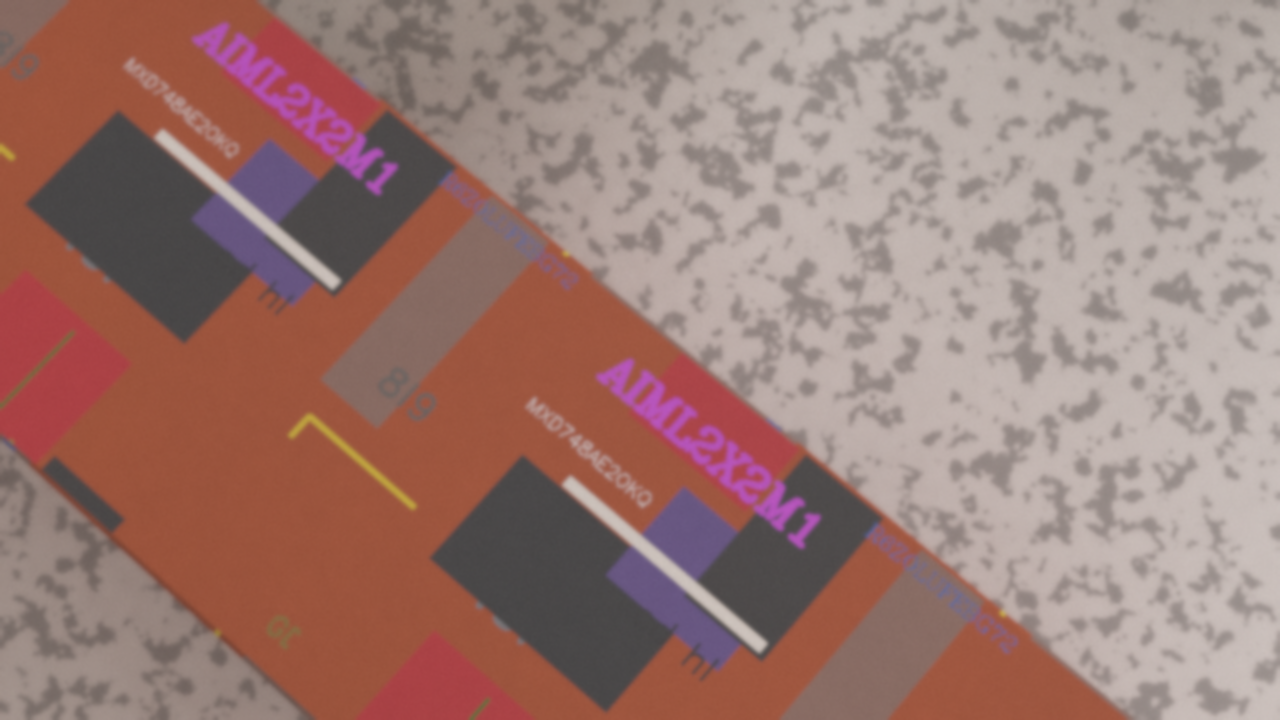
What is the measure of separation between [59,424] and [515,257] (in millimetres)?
67

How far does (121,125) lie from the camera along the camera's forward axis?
0.301 metres

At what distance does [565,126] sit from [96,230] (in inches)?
3.93

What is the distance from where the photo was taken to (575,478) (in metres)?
0.286

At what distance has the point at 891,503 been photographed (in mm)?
351

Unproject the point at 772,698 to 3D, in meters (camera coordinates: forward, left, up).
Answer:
(0.277, -0.018, -0.045)

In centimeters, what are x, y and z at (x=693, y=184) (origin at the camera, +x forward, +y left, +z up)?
(36.7, -0.9, 3.1)

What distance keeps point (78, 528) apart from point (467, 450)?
97 mm

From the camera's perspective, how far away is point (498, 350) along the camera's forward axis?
0.291 meters

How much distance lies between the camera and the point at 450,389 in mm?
290

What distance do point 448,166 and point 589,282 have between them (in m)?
0.027

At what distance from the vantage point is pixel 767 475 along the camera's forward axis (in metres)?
0.286

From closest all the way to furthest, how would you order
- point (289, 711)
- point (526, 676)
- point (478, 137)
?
point (526, 676) < point (289, 711) < point (478, 137)

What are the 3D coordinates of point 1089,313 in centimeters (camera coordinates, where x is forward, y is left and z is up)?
(35.9, -7.7, 0.8)

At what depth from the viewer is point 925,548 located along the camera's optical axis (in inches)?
11.15

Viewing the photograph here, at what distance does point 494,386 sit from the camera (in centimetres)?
29.0

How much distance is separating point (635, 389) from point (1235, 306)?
0.410 ft

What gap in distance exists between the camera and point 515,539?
0.284 meters

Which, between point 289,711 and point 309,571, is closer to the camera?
point 309,571

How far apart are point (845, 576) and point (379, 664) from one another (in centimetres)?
6.3

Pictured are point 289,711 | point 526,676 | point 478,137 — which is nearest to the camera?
point 526,676

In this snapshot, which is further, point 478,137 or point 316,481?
point 478,137
